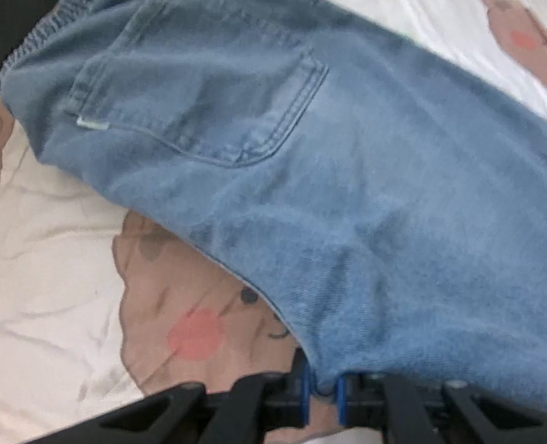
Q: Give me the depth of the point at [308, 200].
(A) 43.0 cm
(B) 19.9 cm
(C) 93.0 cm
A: (B) 19.9 cm
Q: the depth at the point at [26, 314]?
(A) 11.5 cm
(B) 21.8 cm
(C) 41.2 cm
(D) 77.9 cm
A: (B) 21.8 cm
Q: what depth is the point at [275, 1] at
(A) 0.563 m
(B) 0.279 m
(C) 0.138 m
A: (B) 0.279 m
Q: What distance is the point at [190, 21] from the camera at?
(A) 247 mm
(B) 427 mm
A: (A) 247 mm
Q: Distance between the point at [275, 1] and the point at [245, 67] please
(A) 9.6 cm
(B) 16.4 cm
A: (A) 9.6 cm
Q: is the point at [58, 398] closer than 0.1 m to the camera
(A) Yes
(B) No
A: (B) No
